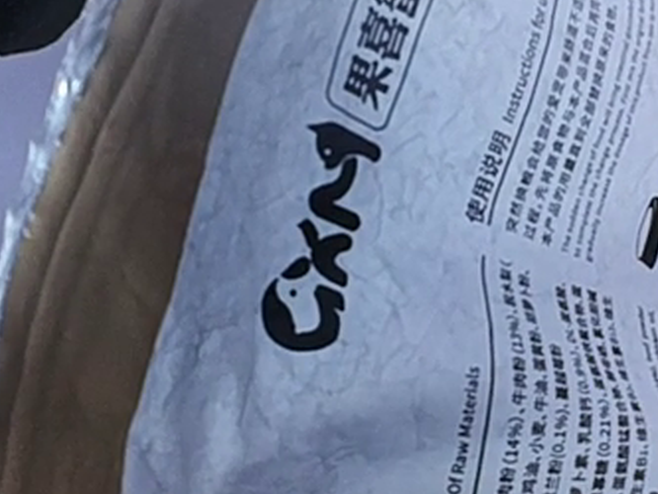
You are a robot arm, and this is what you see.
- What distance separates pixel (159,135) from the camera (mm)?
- Pixel (159,135) sits about 89 mm away.
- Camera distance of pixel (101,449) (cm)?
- The depth is 8.7 cm.
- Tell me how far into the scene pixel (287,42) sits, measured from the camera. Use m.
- 0.102 m from the camera.
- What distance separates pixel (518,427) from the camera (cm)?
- It's 11.0 cm away.
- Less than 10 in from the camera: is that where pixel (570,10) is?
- Yes.
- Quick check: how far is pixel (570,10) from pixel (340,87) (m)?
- Roughly 0.060 m in a straight line.
